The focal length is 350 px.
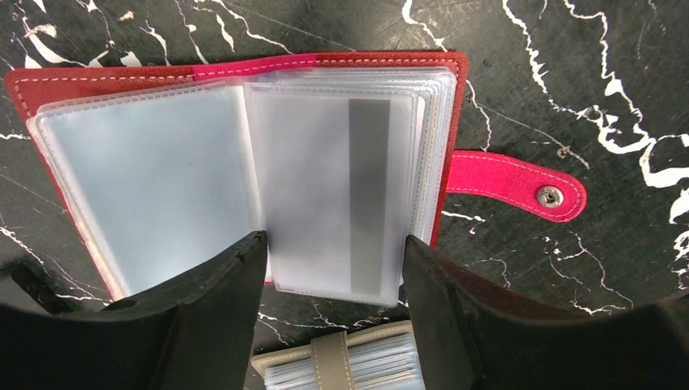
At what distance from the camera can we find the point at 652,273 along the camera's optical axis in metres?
0.219

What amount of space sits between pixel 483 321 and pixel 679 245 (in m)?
0.226

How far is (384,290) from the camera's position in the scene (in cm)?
15.7

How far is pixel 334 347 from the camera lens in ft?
0.671

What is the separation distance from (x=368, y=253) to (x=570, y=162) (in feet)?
0.360

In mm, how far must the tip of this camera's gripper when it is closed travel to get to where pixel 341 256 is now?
8

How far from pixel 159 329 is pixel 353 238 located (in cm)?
8.9

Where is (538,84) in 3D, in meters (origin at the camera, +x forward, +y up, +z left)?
(0.145, 0.048, -0.083)

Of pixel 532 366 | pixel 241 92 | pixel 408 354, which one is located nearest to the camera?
pixel 532 366

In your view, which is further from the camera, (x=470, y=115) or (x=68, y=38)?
(x=470, y=115)

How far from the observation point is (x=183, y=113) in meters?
0.112

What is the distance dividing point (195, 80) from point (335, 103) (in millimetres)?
48

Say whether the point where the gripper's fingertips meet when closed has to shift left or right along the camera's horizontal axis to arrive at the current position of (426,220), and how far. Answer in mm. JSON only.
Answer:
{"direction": "right", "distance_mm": 40}

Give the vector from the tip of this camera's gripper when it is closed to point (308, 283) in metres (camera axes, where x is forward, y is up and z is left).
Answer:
(0.007, -0.020, 0.011)

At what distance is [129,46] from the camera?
4.80 inches

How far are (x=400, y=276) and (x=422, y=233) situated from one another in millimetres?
21

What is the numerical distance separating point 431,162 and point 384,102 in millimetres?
33

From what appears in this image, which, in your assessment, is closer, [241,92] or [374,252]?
[241,92]

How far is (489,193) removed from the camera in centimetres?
16.4

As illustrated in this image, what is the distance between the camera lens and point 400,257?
14.8cm

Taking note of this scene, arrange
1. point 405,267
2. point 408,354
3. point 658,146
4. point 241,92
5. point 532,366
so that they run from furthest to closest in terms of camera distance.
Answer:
point 408,354, point 658,146, point 405,267, point 241,92, point 532,366

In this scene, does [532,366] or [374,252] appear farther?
[374,252]

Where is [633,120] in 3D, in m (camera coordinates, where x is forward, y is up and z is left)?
(0.159, 0.036, -0.135)

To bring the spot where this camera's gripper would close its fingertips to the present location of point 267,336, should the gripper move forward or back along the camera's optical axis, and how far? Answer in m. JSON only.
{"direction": "forward", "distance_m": 0.064}

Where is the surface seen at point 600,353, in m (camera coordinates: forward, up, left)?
(0.042, -0.019, -0.031)

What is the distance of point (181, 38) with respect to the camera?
0.122 meters

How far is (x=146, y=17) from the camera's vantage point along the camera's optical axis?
0.386 feet
